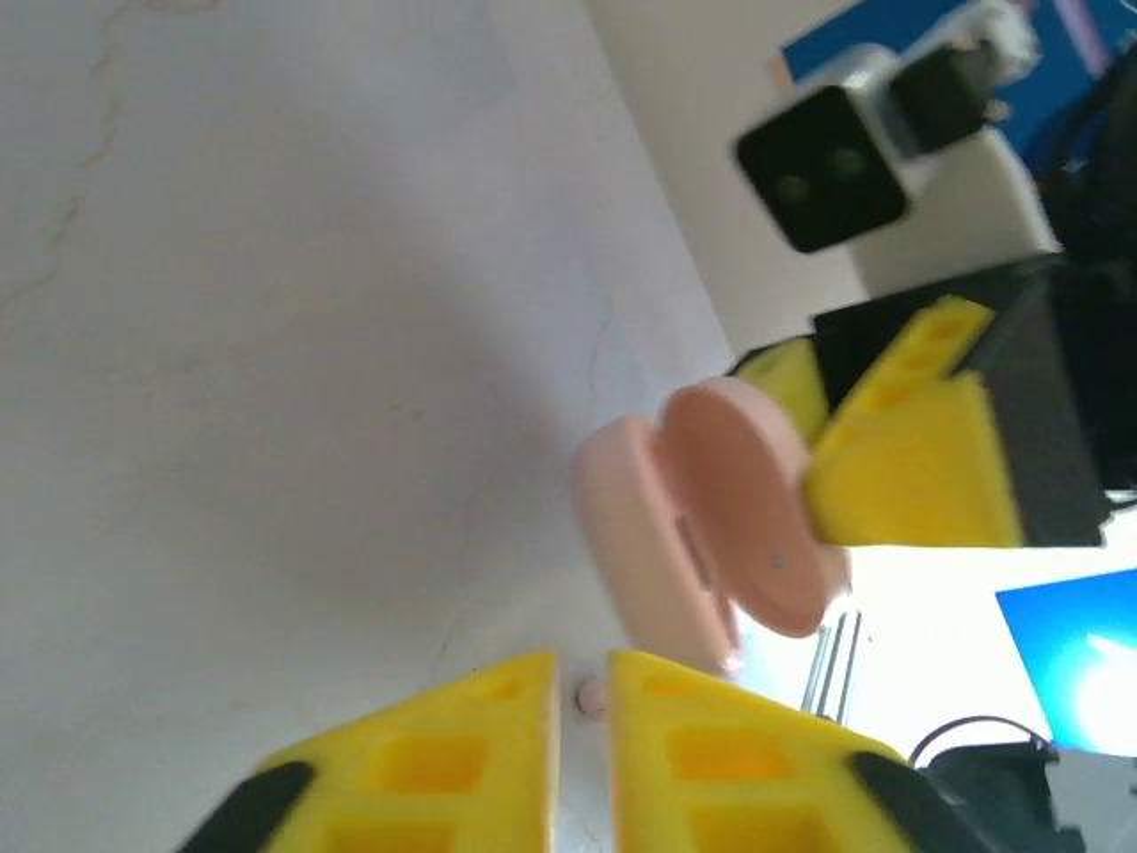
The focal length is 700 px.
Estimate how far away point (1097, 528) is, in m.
0.143
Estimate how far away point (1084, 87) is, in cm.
53.7
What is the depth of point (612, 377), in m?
0.432
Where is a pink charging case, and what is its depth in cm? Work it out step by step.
Position in the image: (693, 514)
Opposite edges: (603, 577), (799, 489)
Size in pixels = sqrt((799 - 603)^2 + (577 - 489)^2) = 215 px
True size: about 4.1 cm
Distance from the camera = focal length * true size / size in pixels = 700 * 4.1 / 215 = 13.3 cm
